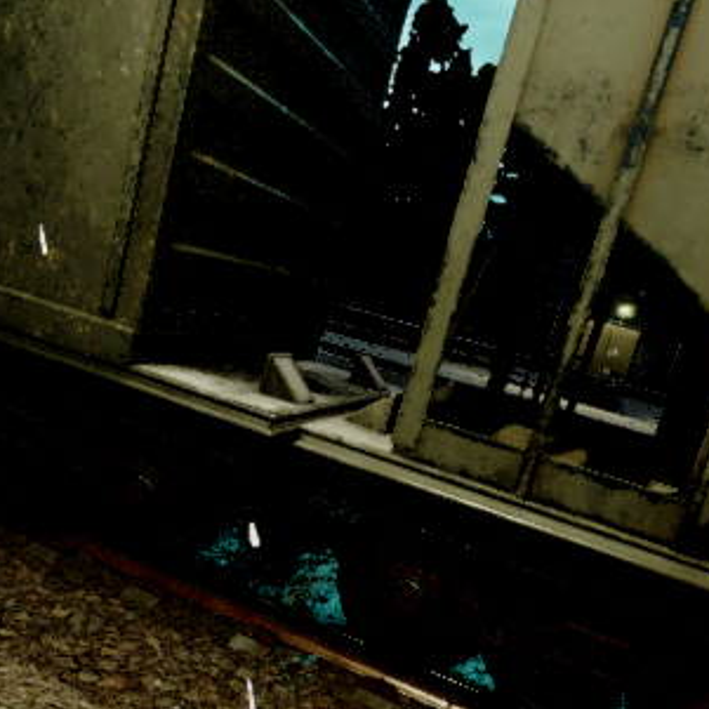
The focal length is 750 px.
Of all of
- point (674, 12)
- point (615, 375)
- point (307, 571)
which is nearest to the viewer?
point (674, 12)

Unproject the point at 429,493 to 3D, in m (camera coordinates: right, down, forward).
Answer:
(0.38, 0.74, 3.86)

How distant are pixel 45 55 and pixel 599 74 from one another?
3097 millimetres

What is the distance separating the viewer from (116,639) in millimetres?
4121

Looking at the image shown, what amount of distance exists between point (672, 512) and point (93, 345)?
10.8 feet

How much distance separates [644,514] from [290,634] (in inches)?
88.4

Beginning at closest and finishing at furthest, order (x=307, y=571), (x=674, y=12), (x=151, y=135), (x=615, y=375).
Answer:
(x=674, y=12)
(x=151, y=135)
(x=307, y=571)
(x=615, y=375)

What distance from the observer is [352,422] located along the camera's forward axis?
177 inches

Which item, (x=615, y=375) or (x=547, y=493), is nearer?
(x=547, y=493)

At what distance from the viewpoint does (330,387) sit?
227 inches

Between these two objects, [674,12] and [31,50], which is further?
[31,50]

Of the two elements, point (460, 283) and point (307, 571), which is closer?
point (460, 283)

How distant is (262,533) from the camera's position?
6.40 m

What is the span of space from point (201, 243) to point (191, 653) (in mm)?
2521

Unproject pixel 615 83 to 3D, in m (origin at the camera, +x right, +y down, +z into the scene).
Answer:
(1.17, -1.18, 3.63)

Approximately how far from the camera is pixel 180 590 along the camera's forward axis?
15.6ft

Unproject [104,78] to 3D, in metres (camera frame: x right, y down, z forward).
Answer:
(-1.43, -1.52, 4.46)

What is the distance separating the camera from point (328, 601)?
5.36 m

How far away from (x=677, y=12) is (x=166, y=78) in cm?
255

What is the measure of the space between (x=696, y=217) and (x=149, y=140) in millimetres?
2860

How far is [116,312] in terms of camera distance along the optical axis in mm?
4445

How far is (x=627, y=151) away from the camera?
3.56 meters

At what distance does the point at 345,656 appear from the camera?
441 cm
